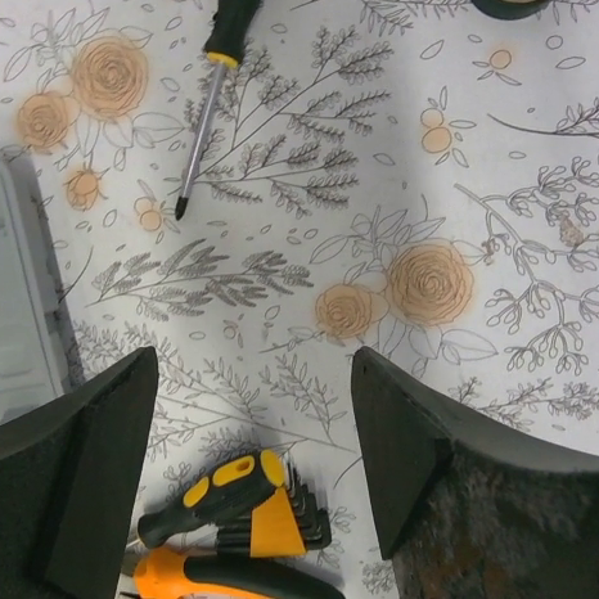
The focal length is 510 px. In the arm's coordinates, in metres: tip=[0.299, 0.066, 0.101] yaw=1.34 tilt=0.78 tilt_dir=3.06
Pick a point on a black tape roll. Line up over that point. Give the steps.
Black tape roll: at (521, 1)
Going straight down, the gripper lands at: (285, 313)
Offset right in the image ≈ 0.098 m
Offset up in the image ≈ 0.131 m
Image right, in the arm's axes = (cos(yaw), sin(yaw)) = (cos(1.34), sin(1.34)) = (0.229, 0.973)
Image up, in the arm's axes = (-sin(yaw), cos(yaw)) = (-0.973, 0.229)
Move = offset right * image right + offset up * image up = 0.098 * (0.229, 0.973) + 0.131 * (-0.973, 0.229) = (-0.105, 0.125) m
New position = tip + move = (0.299, 0.066) + (-0.105, 0.125) = (0.194, 0.191) m
Length of the move = sqrt((-0.105)^2 + 0.125^2) = 0.163 m
Lined up before moving (within 0.02 m)? 0.163 >= 0.02, so no
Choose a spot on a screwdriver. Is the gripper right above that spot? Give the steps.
Screwdriver: at (241, 483)
Going straight down, the gripper lands at: (285, 313)
Offset right in the image ≈ -0.018 m
Offset up in the image ≈ -0.076 m
Image right, in the arm's axes = (cos(yaw), sin(yaw)) = (cos(1.34), sin(1.34)) = (0.229, 0.973)
Image up, in the arm's axes = (-sin(yaw), cos(yaw)) = (-0.973, 0.229)
Move = offset right * image right + offset up * image up = -0.018 * (0.229, 0.973) + (-0.076) * (-0.973, 0.229) = (0.070, -0.035) m
New position = tip + move = (0.299, 0.066) + (0.070, -0.035) = (0.369, 0.031) m
Length of the move = sqrt(0.070^2 + (-0.035)^2) = 0.078 m
Lined up (within 0.02 m)? 0.078 >= 0.02, so no
